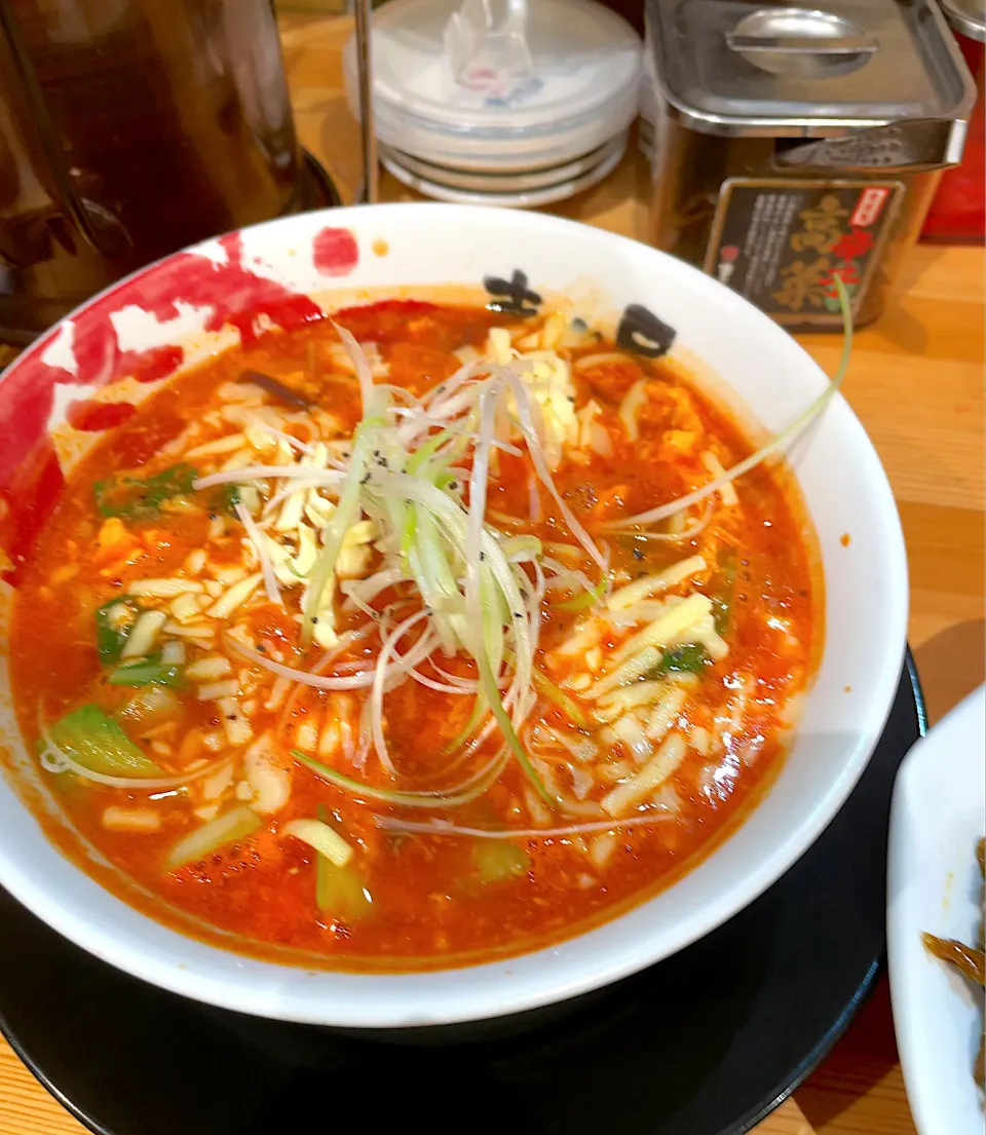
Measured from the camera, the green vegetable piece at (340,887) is 29.9 cm away.
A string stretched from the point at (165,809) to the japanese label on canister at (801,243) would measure 25.6 cm.
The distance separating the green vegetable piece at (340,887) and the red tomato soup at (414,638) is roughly 6.3 cm.
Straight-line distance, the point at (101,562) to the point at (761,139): 21.7 cm.
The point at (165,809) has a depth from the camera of 31.1 cm.
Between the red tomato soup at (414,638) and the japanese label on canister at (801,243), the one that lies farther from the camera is the japanese label on canister.
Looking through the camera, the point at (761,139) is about 39.6 cm away.
